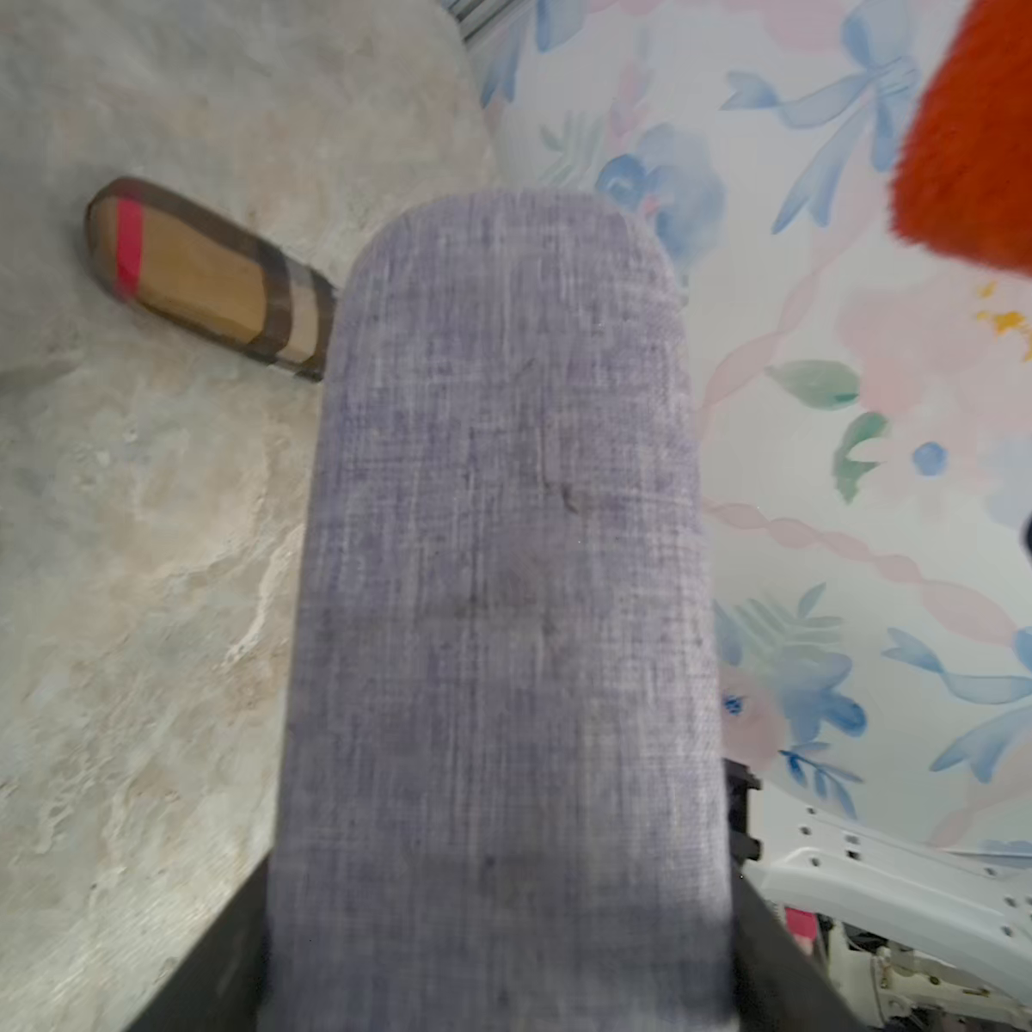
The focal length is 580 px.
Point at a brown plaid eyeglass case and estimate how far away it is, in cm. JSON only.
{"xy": [179, 263], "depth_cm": 26.3}
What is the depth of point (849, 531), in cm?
61.4
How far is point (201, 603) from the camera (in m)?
0.27
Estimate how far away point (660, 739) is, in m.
0.07
